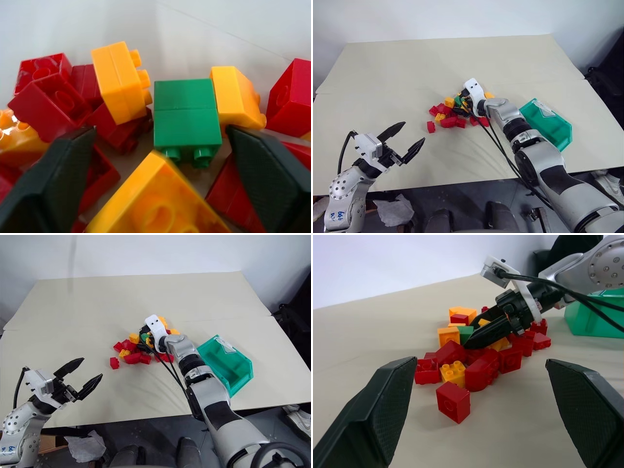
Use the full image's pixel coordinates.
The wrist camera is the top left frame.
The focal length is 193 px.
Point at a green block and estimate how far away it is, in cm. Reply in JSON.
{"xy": [187, 116], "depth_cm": 9.5}
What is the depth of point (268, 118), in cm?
11.4
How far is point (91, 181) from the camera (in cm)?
9.4
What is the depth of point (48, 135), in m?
0.095
